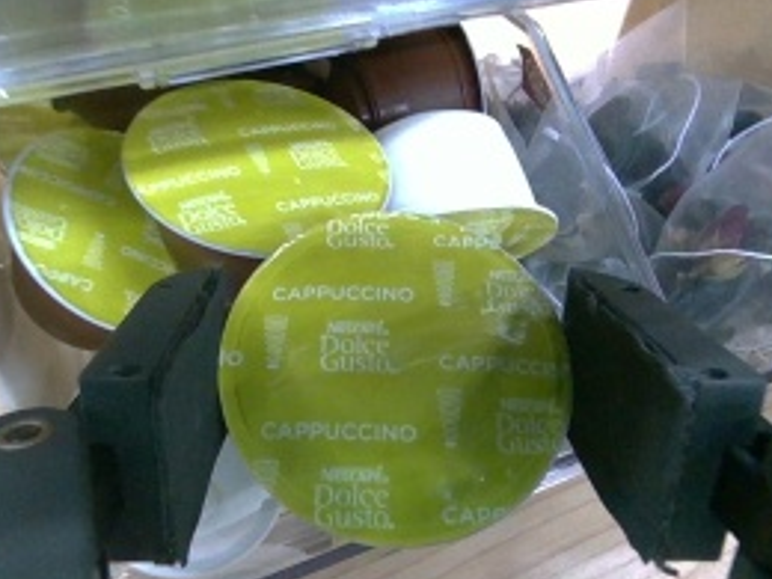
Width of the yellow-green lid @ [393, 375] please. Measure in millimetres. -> My estimate is 47 millimetres.
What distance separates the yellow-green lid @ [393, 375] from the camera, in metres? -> It's roughly 0.086 metres from the lens.
